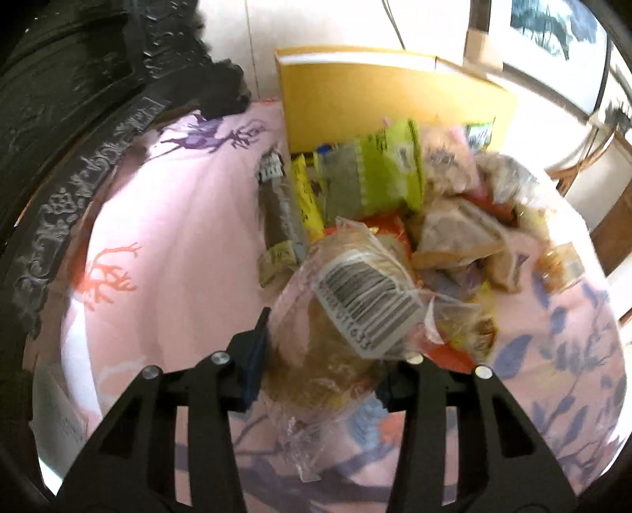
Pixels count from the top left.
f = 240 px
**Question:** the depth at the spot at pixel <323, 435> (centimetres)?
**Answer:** 12.0

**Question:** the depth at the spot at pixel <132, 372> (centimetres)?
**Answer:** 13.4

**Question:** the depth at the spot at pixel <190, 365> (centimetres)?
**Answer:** 14.7

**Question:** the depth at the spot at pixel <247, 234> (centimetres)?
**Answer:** 21.5

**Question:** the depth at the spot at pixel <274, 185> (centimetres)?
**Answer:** 19.9

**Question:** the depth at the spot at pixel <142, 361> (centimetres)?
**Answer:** 14.3

